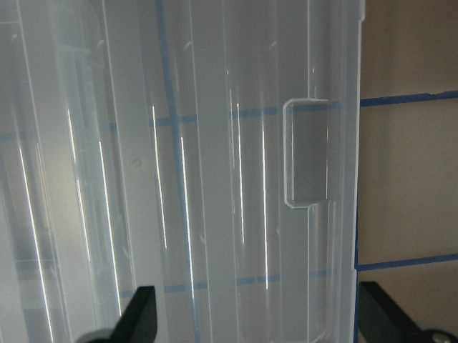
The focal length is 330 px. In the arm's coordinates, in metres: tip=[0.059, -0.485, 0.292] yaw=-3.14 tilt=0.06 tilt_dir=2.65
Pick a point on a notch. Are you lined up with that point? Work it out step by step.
Notch: at (310, 153)
Spot straight below the gripper: (229, 186)
Error right in the picture ≈ 0.110 m
Error up in the picture ≈ 0.042 m
Picture right, in the arm's axes = (cos(yaw), sin(yaw)) = (cos(-3.14), sin(-3.14)) = (-1.000, -0.002)
Picture up, in the arm's axes = (-sin(yaw), cos(yaw)) = (0.002, -1.000)
Move = error right · picture right + error up · picture up = 0.110 · (-1.000, -0.002) + 0.042 · (0.002, -1.000) = (-0.110, -0.042) m
New position = tip + move = (0.059, -0.485) + (-0.110, -0.042) = (-0.051, -0.527) m
Length of the move = √((-0.110)² + (-0.042)²) = 0.118 m
Lined up (within 0.02 m)? 0.118 ≥ 0.02, so no
